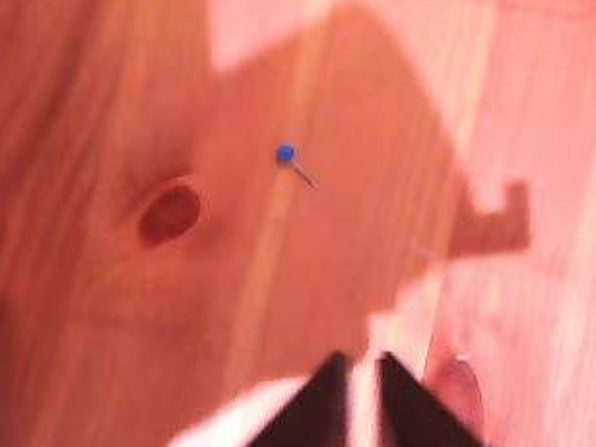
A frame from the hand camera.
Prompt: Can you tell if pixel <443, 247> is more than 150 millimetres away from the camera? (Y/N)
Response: Y

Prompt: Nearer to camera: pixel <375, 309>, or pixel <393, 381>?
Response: Pixel <393, 381>

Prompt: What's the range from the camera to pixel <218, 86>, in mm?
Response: 215 millimetres

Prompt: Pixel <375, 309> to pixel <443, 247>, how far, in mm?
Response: 25 millimetres

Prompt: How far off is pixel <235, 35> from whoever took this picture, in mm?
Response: 215 millimetres

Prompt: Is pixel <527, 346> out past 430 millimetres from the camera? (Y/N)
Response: N

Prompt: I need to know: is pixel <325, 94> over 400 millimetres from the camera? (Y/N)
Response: N

